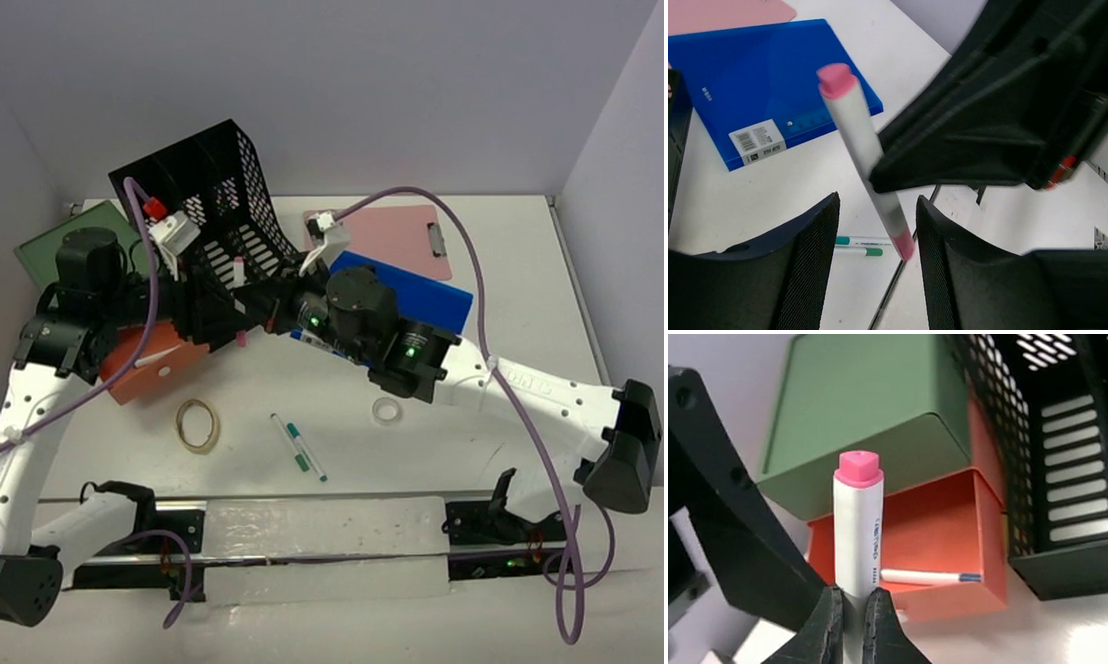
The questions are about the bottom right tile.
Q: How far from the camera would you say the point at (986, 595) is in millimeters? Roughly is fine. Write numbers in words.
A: Three hundred eighty-six millimetres
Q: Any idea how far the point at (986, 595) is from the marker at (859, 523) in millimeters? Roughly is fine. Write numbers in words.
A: Two hundred eighty millimetres
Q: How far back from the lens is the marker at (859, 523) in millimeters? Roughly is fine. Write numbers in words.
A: One hundred twenty-eight millimetres
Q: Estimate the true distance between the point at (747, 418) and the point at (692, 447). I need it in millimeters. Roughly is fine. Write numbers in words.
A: Four hundred ninety-one millimetres
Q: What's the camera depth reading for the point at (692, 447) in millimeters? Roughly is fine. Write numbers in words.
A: One hundred sixty-five millimetres
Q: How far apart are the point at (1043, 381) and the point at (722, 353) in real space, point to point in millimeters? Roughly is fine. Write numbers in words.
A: Three hundred seventy-five millimetres
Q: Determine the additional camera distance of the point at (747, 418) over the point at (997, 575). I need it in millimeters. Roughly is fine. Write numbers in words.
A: Two hundred thirty-seven millimetres
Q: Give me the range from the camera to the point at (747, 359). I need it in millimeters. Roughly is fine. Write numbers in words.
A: Six hundred thirteen millimetres
